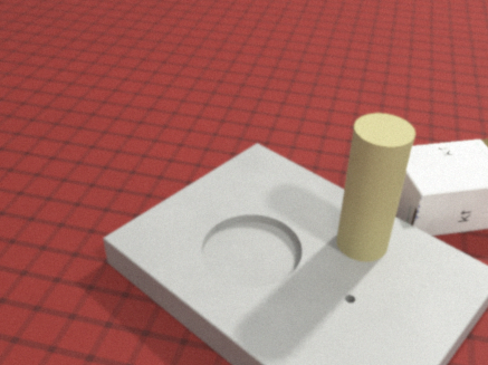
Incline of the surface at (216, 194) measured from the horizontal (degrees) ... 0
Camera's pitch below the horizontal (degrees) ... 39
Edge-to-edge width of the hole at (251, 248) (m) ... 0.05
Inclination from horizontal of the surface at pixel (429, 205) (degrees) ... 90
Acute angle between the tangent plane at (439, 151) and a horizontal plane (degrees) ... 0
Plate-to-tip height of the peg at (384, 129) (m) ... 0.07
